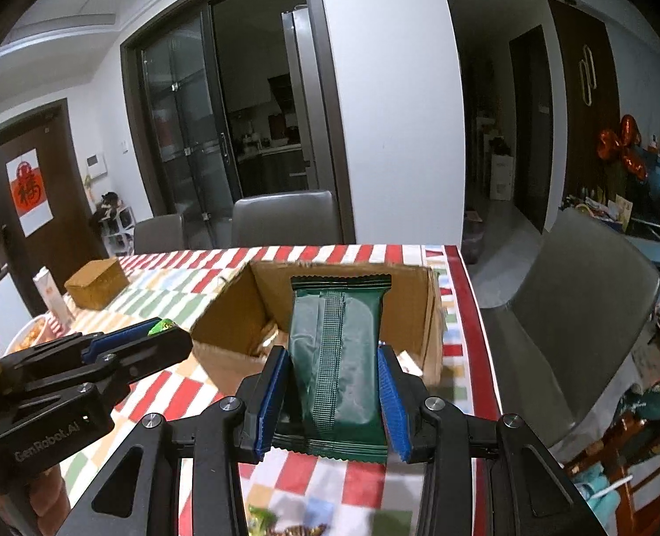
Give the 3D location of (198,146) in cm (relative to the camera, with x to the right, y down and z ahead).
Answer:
(-88.0, -82.1, 154.5)

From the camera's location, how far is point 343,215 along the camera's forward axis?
146.9 centimetres

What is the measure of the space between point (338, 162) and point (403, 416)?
1372mm

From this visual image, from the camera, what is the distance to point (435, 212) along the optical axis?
1.320 meters

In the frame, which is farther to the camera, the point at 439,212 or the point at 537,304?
the point at 439,212

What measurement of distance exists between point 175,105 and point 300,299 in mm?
1996

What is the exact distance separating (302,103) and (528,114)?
2477 millimetres

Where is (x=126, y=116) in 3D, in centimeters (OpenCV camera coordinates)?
(-152.4, -115.8, 137.5)

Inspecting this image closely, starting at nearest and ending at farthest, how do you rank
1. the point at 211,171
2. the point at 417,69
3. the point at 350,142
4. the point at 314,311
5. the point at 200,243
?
the point at 314,311 → the point at 417,69 → the point at 350,142 → the point at 211,171 → the point at 200,243

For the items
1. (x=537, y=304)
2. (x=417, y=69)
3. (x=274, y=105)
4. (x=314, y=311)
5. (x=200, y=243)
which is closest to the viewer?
(x=314, y=311)

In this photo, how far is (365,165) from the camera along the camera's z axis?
1.280 meters

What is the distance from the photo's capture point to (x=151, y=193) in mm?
1727

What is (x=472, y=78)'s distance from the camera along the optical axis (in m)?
2.671

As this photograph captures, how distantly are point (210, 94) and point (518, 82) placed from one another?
3125 mm

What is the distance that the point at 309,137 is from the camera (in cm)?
151.5

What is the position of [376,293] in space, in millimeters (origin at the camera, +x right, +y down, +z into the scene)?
(22, 12, 129)

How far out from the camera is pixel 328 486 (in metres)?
0.217

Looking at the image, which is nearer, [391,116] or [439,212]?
[391,116]

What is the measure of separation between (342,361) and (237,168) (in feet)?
5.671

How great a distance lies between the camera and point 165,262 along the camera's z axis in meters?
0.783

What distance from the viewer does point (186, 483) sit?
215 millimetres

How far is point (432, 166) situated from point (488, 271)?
0.948m

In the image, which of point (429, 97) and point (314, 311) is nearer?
point (314, 311)
